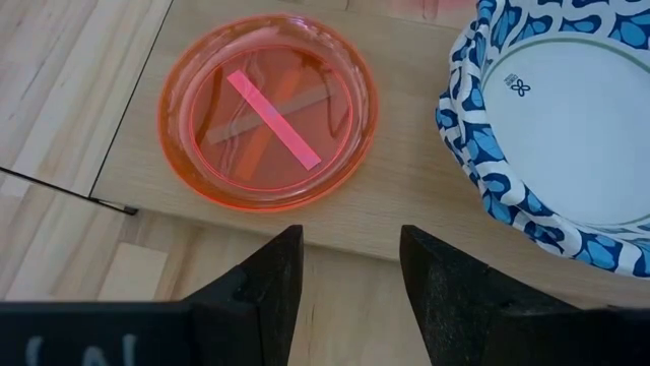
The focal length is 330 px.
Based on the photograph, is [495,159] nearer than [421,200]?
Yes

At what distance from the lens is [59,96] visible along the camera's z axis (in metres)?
0.298

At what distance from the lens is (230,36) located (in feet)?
0.834

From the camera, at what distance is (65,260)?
25.5cm

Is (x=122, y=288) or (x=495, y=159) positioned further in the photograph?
(x=122, y=288)

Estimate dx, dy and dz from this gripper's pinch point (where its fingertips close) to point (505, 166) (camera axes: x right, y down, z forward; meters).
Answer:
(0.077, -0.029, 0.051)

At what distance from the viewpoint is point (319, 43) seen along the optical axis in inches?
9.97

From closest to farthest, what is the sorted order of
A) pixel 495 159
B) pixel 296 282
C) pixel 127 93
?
1. pixel 296 282
2. pixel 495 159
3. pixel 127 93

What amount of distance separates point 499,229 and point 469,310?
17.8 cm

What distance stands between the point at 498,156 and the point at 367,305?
0.478 feet

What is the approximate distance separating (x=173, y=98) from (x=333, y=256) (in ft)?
0.550

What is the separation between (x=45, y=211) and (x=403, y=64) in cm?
31.4

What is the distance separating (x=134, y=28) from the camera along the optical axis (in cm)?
32.2

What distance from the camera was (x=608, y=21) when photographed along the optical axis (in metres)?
0.215

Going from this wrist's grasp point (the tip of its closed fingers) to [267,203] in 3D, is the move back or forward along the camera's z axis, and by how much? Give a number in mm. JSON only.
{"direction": "forward", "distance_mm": 105}

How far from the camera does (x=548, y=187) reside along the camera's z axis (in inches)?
7.87

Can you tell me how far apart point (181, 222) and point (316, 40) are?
0.180 metres

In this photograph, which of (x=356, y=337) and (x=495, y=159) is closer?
(x=495, y=159)

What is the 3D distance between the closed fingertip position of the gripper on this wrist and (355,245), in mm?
110

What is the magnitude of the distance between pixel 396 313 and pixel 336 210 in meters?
0.093

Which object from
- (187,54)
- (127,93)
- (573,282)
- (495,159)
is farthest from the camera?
(127,93)

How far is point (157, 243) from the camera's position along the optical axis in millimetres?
260

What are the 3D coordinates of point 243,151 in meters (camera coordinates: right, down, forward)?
(-0.060, -0.025, 0.234)

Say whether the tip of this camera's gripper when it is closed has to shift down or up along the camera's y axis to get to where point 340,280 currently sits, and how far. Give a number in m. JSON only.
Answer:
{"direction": "down", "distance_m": 0.052}

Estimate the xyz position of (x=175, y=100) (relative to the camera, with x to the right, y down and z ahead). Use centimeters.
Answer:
(-11.0, -6.3, 23.7)

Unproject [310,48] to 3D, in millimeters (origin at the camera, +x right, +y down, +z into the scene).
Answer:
(-13, -108, 255)

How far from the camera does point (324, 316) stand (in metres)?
0.244
